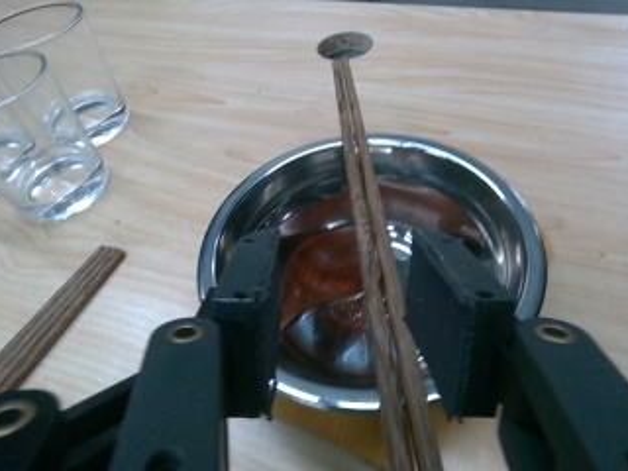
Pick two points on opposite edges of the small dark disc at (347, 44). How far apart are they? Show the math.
Actual size: about 4.8 cm
Opposite edges: (316, 48), (371, 42)
Apparent size = sqrt((371 - 316)^2 + (48 - 42)^2) = 55 px
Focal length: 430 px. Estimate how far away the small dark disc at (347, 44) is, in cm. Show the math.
Depth = focal length * actual size / apparent size = 430 * 4.8 / 55 = 37.5 cm
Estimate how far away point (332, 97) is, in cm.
32.7
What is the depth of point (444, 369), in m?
0.080
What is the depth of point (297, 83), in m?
0.347
